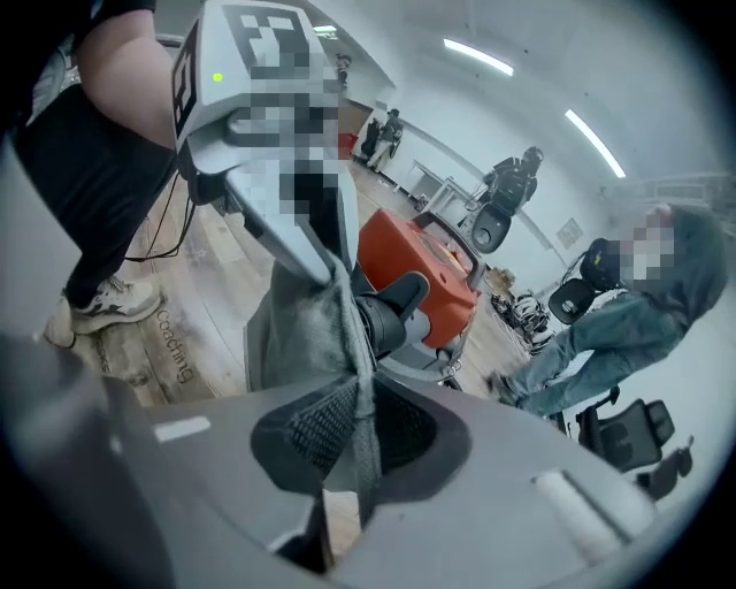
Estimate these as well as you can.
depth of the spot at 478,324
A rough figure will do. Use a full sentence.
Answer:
The image puts the spot at 478,324 at a depth of 1.3 m.
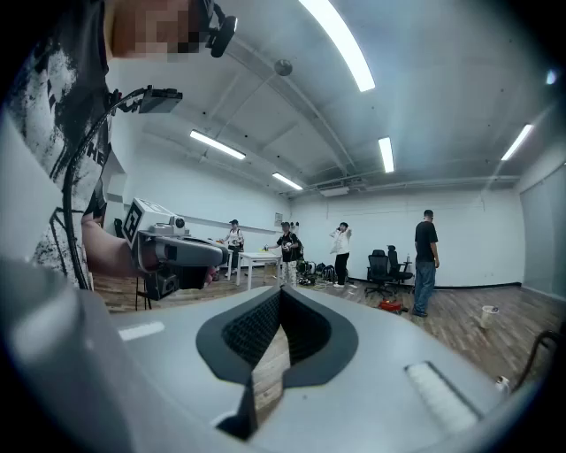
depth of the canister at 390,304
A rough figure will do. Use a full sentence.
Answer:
The image puts the canister at 390,304 at a depth of 1.2 m.
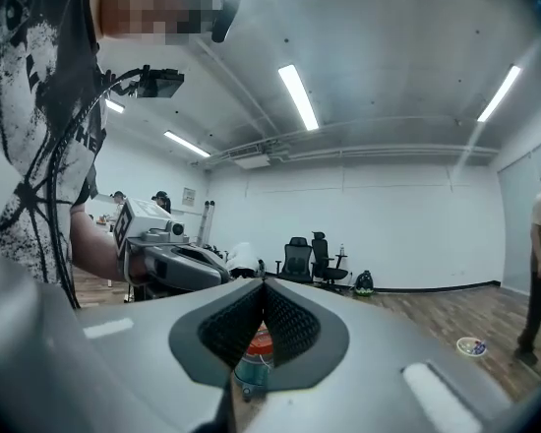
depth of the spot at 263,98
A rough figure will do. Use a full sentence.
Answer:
The image puts the spot at 263,98 at a depth of 2.4 m.
